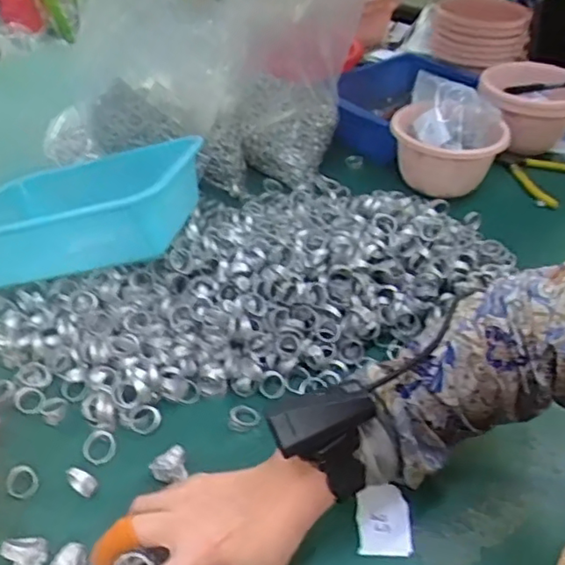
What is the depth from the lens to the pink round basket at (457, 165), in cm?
83.4
